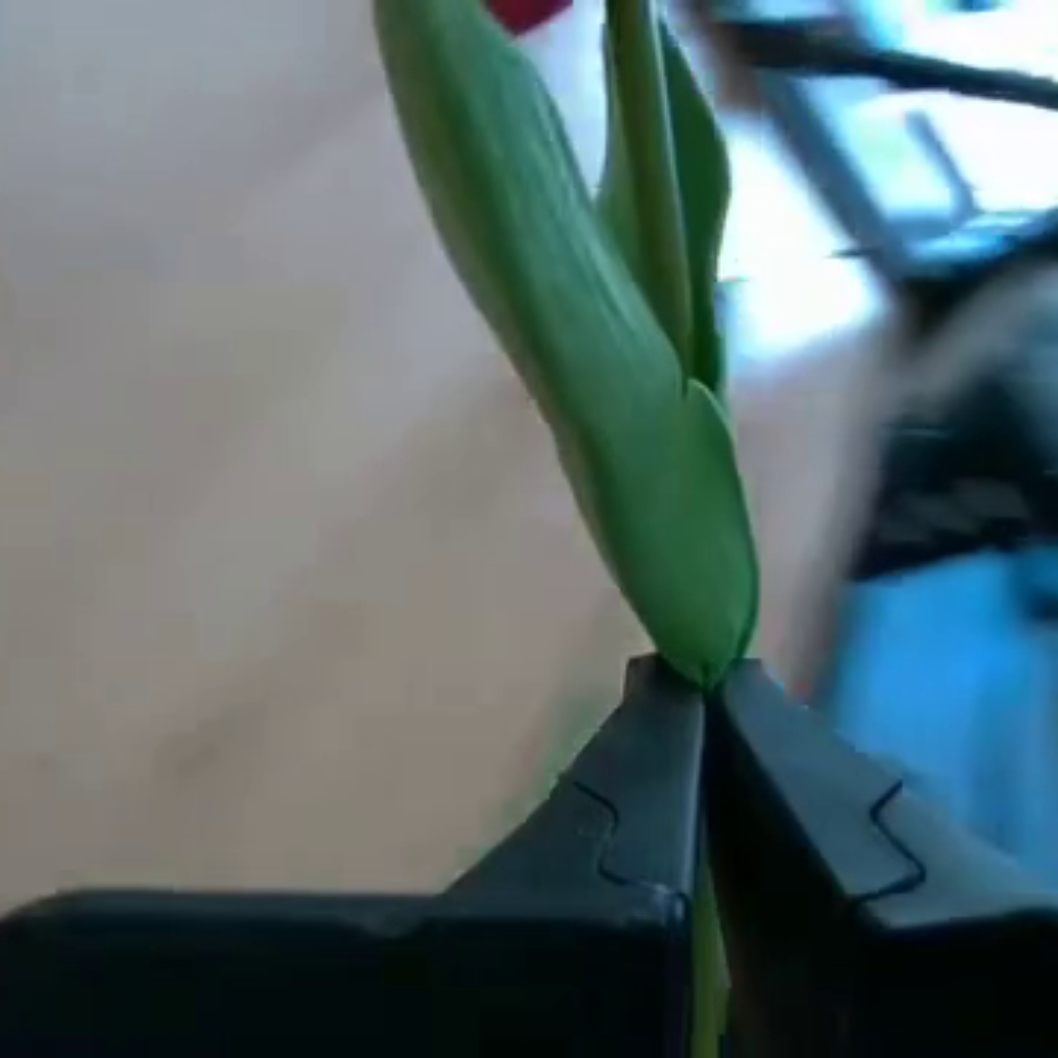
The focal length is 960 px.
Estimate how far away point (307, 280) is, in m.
0.343
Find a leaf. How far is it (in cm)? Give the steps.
Location: (636, 421)
Edge pixels: (511, 359), (642, 292)
Apparent span = √((642 − 511)² + (359 − 292)²) = 147 px
Actual span ≈ 1.5 cm
Depth = focal length × actual span / apparent span = 960 × 1.5 / 147 = 9.8 cm
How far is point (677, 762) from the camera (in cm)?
7.8
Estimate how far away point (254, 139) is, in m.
0.343
